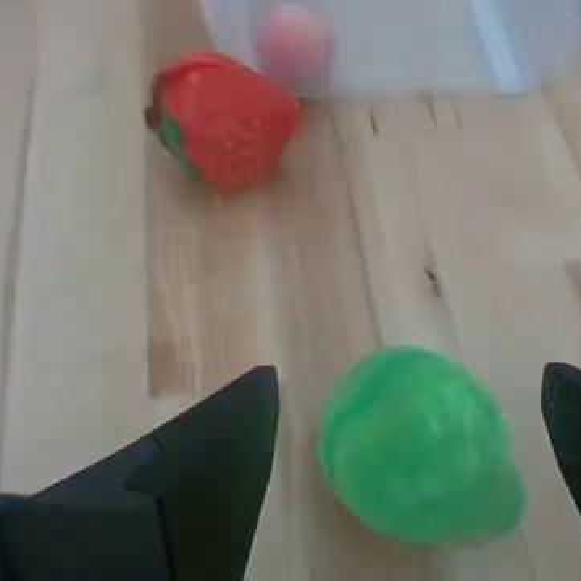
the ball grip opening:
5 cm
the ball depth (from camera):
13 cm
